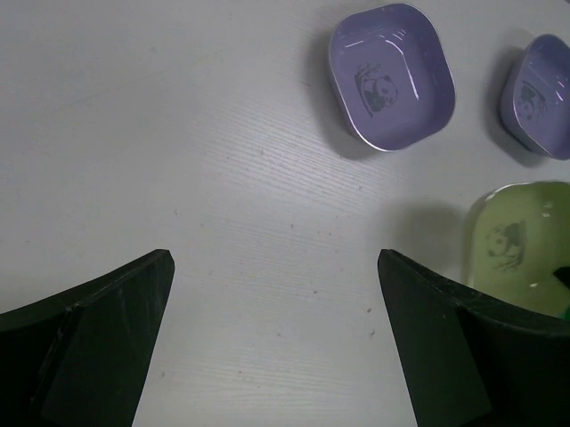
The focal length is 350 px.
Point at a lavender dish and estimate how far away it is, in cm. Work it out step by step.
Location: (535, 107)
Endpoints: (535, 40), (535, 151)
Apparent size = 151 - 40 = 111 px
Actual size ≈ 13.9 cm
Depth = focal length · actual size / apparent size = 350 · 13.9 / 111 = 43.8 cm
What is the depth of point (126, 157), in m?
0.301
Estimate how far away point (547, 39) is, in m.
0.439
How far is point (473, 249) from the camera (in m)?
0.353
